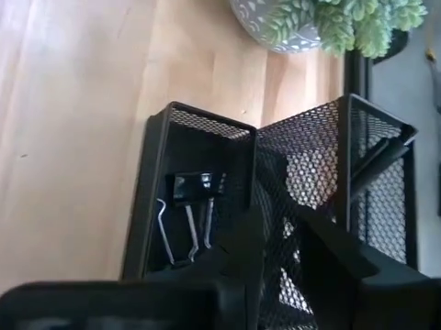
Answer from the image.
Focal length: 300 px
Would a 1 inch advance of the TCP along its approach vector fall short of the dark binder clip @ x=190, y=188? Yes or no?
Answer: Yes
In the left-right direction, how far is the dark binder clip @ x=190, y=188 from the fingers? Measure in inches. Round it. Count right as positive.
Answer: -2
